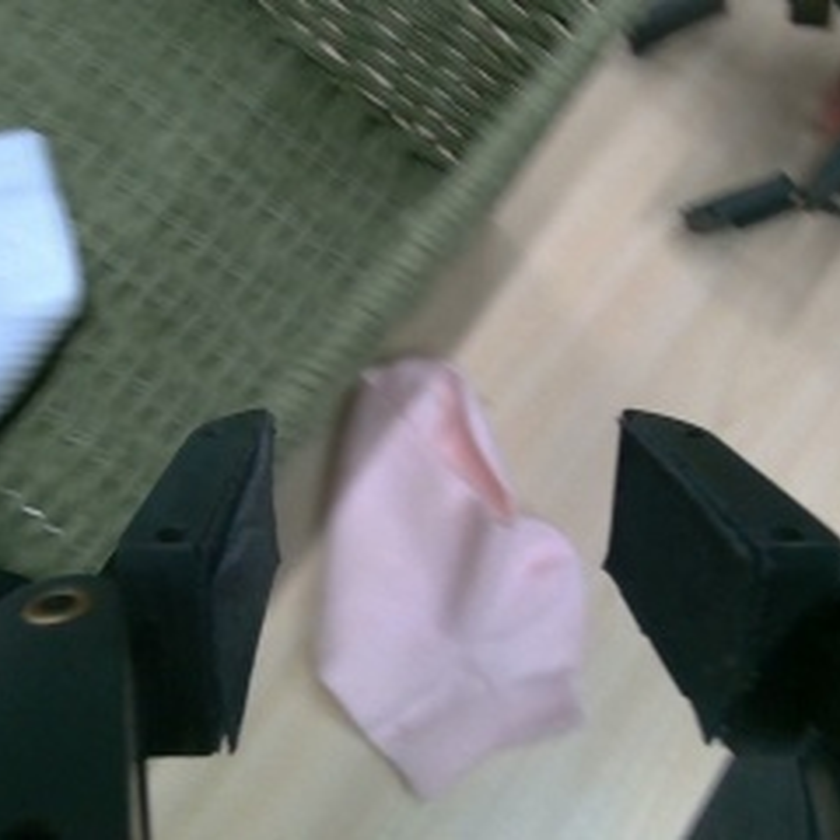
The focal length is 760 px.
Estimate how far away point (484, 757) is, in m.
0.25
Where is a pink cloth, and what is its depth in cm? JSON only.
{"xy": [449, 638], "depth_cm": 25.9}
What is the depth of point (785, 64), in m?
0.35
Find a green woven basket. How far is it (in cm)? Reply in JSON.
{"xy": [292, 134], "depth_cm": 27.7}
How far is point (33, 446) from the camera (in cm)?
23.4
